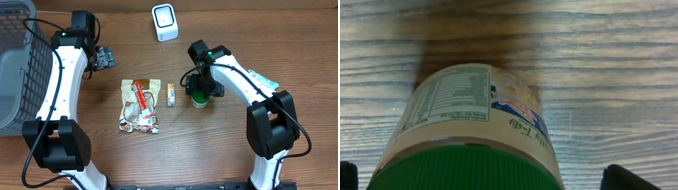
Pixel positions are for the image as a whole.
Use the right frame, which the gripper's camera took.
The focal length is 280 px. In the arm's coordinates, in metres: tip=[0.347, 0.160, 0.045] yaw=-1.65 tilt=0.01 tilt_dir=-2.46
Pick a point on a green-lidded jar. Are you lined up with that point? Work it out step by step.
Green-lidded jar: pixel (471, 137)
Going straight down, the gripper lands at: (481, 101)
Error right in the image: about -0.003 m
Error up in the image: about 0.022 m, ignoring height (the point only appears below the landing spot because of the viewpoint)
Image right, in the arm's axes = (cos(yaw), sin(yaw)) = (cos(-1.65), sin(-1.65)) = (-0.079, -0.997)
Image up, in the arm's axes = (-sin(yaw), cos(yaw)) = (0.997, -0.079)
Move = error right * image right + error up * image up = -0.003 * (-0.079, -0.997) + 0.022 * (0.997, -0.079) = (0.022, 0.001) m
New position = tip + move = (0.347, 0.160) + (0.022, 0.001) = (0.369, 0.161) m
Length of the move = sqrt(0.022^2 + 0.001^2) = 0.022 m
Lined up (within 0.02 m)? 0.022 >= 0.02, so no
